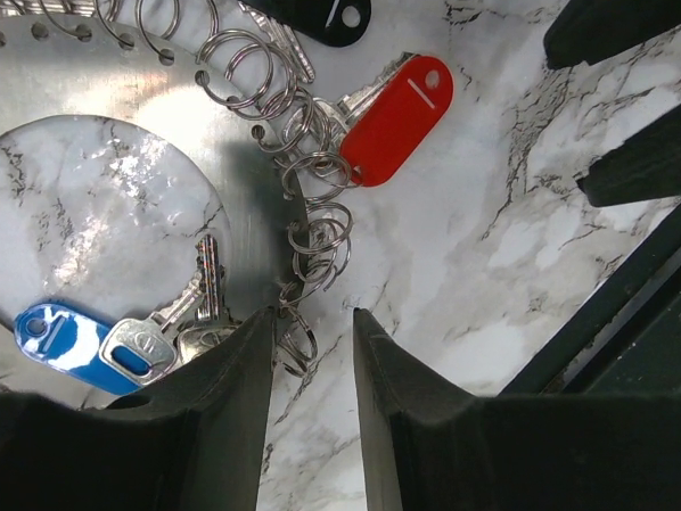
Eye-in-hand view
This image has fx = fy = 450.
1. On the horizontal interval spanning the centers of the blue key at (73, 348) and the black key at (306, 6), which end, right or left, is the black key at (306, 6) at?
right
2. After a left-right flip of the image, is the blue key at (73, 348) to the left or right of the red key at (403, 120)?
right
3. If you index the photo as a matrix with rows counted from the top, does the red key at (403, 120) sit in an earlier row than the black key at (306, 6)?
no
